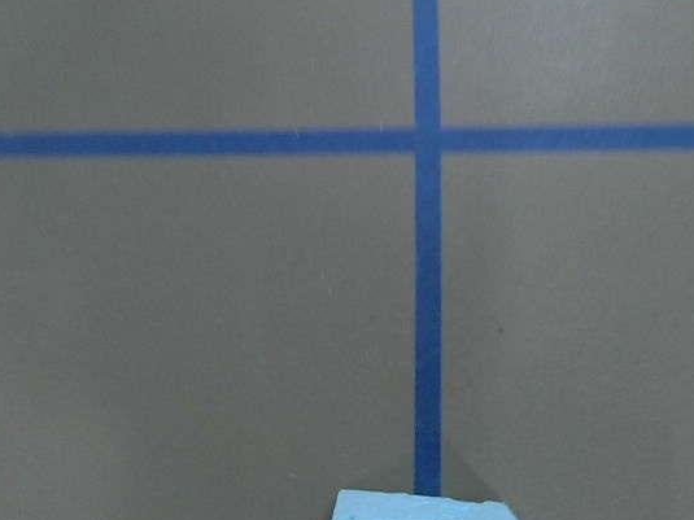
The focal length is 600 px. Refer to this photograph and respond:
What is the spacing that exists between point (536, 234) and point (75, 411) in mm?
189

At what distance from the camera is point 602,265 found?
0.736 feet

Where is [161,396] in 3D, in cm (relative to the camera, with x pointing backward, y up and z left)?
(-22.8, -5.2, 7.1)

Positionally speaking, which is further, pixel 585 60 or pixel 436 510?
pixel 585 60

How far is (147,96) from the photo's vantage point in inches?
9.52

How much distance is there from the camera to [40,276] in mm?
236

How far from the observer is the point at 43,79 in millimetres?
245

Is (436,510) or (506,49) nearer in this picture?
(436,510)

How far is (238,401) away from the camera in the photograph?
0.23 metres

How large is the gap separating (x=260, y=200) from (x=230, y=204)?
0.01m

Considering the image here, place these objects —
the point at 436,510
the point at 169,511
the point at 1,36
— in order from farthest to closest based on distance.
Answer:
the point at 1,36, the point at 169,511, the point at 436,510

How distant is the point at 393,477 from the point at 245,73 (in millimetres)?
167

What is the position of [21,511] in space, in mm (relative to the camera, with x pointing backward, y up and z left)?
(-225, -97, 125)

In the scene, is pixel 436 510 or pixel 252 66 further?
pixel 252 66

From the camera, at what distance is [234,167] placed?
0.776ft

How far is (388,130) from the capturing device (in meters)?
0.23

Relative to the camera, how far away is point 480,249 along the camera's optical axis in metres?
0.23

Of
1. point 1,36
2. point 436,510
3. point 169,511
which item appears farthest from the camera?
point 1,36

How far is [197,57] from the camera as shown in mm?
242

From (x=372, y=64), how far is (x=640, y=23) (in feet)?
0.34

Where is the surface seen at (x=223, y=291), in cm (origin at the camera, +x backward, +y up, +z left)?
(-23.1, -1.2, 4.8)

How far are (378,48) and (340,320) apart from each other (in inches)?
4.25

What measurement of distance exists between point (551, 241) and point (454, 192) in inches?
1.60
